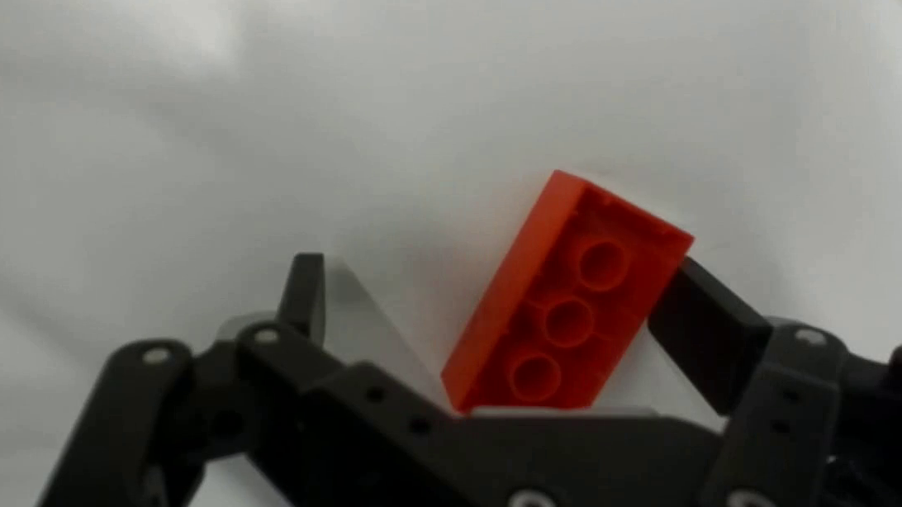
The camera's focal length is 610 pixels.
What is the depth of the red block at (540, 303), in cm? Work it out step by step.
Physical span ≈ 3.7 cm
Endpoints: (494, 277), (625, 351)
Span in the image = √((625 − 494)² + (351 − 277)²) = 150 px
Depth = focal length × physical span ÷ span in the image = 610 × 3.7 ÷ 150 = 15.0 cm
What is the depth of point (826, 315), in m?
0.18
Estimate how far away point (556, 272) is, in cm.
15.0
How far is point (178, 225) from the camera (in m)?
0.16
